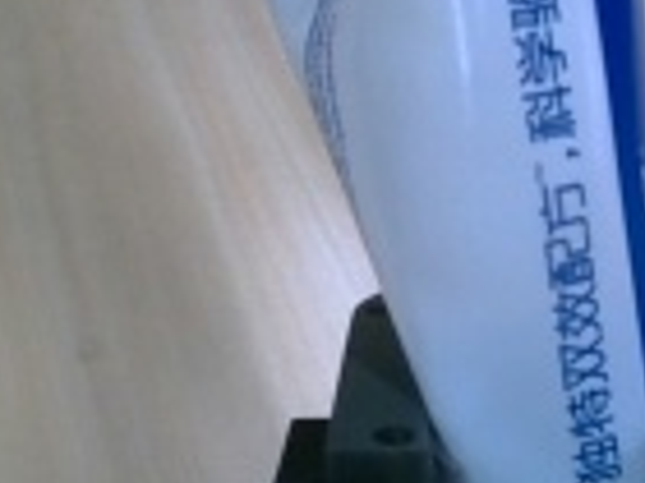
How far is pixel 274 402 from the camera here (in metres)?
0.218

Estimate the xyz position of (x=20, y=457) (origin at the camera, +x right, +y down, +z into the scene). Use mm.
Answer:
(-62, 45, 213)

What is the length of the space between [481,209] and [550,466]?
21 mm

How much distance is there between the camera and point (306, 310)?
231mm

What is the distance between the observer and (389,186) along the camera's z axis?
75mm

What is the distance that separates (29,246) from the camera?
0.244 meters

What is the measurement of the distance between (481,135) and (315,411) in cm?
15.3

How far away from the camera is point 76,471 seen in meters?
0.211

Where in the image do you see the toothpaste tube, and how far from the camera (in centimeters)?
(518, 218), 7.1 centimeters

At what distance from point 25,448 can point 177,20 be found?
12.9 centimetres

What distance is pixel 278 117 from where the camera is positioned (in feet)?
0.872

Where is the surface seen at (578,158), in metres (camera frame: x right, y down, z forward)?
(0.018, -0.006, 0.069)

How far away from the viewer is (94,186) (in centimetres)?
25.4

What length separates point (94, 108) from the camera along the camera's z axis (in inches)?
10.60
